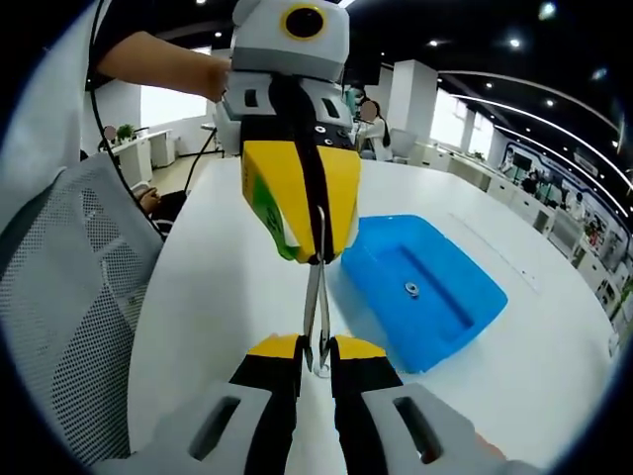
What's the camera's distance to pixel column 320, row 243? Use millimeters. 80mm
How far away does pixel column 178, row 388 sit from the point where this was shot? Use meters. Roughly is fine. 0.10m
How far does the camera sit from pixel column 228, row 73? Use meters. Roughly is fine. 0.09m
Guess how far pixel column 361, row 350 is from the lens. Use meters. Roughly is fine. 0.09m
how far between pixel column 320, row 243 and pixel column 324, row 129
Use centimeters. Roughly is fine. 6cm
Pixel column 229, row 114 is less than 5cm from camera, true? no
